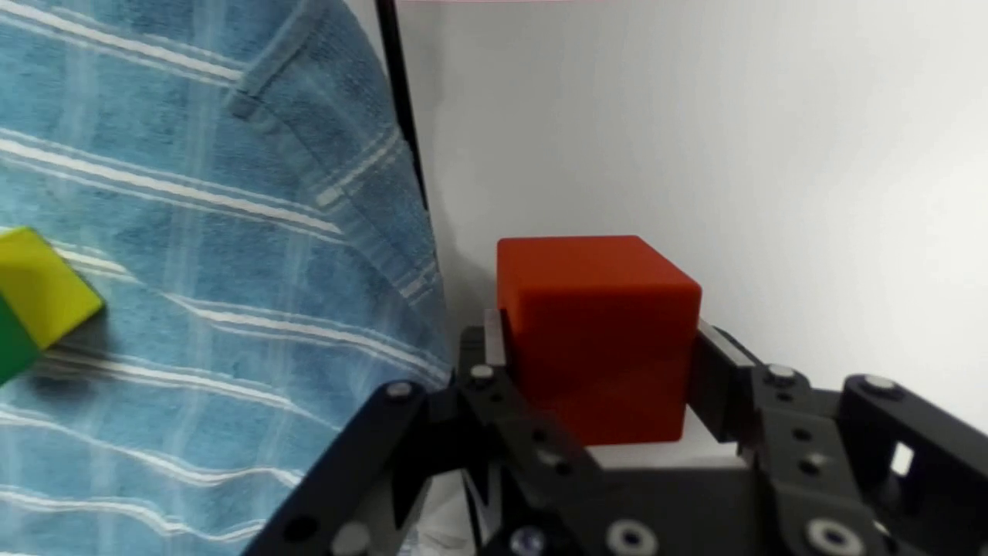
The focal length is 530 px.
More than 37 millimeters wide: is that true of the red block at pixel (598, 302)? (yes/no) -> yes
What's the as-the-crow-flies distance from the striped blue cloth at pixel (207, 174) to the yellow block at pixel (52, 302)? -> Approximately 91 millimeters.
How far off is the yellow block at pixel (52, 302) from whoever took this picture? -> Roughly 241 millimeters from the viewpoint.
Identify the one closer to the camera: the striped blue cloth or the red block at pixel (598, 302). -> I'd say the red block.
